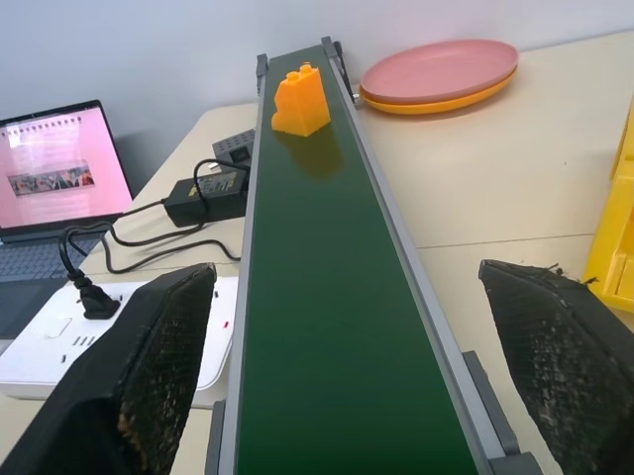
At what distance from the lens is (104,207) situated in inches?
33.42

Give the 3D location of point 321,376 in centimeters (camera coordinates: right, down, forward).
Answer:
(0.2, 5.7, 16.2)

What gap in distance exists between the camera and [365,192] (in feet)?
0.86

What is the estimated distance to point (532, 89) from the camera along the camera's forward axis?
46.5 centimetres

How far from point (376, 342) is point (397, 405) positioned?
30mm

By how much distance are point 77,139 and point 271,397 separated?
815 millimetres

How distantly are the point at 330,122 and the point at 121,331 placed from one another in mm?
333

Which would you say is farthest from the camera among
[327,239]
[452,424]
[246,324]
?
[327,239]

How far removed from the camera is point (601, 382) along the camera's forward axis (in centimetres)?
6.1

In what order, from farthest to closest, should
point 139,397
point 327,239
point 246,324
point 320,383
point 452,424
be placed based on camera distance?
point 327,239 > point 246,324 > point 320,383 > point 452,424 > point 139,397

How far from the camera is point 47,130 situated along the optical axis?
777 millimetres

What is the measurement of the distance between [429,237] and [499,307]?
0.742 ft

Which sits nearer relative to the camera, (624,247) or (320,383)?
(320,383)

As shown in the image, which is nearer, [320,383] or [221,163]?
[320,383]

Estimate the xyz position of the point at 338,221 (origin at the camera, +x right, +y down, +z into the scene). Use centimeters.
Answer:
(1.3, -1.1, 24.4)

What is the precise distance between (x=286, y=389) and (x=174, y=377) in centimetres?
9.7

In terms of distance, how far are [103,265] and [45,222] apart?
63.6cm

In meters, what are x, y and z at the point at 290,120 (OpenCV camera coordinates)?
(-0.024, -0.111, 0.364)

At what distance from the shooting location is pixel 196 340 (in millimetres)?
85

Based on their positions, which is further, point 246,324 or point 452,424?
point 246,324

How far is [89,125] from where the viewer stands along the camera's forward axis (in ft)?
2.48

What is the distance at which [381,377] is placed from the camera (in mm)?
157

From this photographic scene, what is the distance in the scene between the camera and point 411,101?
0.47 metres
